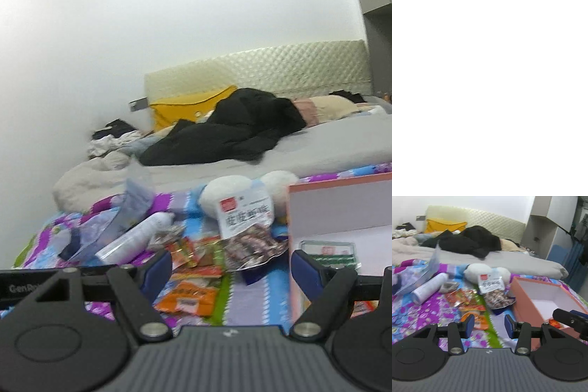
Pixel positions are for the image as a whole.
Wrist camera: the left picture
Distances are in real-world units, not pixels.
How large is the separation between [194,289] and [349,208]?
1.050ft

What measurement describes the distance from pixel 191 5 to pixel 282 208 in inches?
77.49

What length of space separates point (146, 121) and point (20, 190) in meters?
1.263

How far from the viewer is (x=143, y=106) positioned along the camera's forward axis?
212.4 centimetres

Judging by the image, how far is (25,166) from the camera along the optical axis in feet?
4.108

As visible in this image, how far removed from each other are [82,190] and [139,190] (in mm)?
401

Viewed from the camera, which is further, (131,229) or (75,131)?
(75,131)

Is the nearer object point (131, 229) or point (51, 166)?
point (131, 229)

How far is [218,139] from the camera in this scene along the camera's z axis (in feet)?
2.922

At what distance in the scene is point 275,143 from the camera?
926 millimetres

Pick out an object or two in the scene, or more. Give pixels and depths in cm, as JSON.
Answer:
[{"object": "flat green-and-white packet", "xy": [329, 254], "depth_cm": 38.0}]

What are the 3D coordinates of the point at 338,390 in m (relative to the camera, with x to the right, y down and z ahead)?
(0.025, 0.037, 0.033)

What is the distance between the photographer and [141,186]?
0.655 m

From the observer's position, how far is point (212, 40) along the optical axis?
1.799 m

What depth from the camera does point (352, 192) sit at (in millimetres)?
419

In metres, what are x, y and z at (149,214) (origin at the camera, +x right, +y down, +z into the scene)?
(-0.121, 0.047, 0.663)

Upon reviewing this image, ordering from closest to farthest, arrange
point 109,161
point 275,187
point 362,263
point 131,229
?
point 362,263 → point 275,187 → point 131,229 → point 109,161

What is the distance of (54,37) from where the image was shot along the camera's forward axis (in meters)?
1.442
